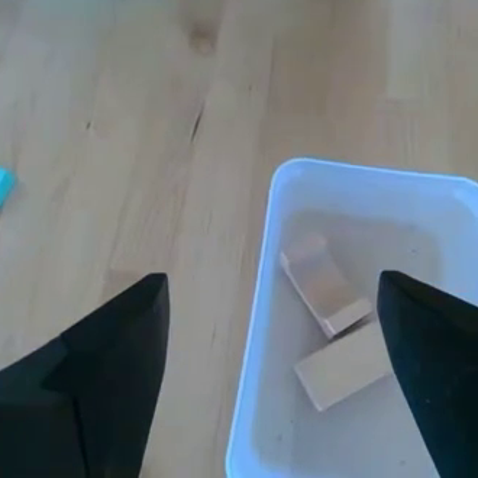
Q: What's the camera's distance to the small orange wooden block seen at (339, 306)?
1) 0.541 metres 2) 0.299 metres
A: 2) 0.299 metres
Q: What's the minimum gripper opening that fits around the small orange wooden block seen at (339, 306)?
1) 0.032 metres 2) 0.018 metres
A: 1) 0.032 metres
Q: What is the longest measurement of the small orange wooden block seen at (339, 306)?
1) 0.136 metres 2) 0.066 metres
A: 2) 0.066 metres
